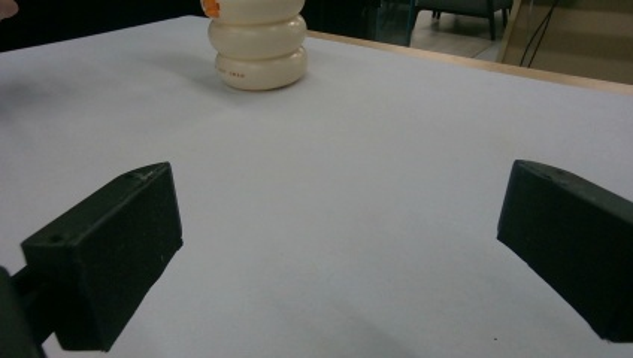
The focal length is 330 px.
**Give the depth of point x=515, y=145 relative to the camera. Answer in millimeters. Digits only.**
245

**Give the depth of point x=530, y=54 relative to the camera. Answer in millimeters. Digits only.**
1276

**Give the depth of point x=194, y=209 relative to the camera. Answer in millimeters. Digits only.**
200

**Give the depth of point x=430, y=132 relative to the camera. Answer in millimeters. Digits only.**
266

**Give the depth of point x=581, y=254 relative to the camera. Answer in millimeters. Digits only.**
71

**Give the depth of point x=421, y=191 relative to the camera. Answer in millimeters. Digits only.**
206

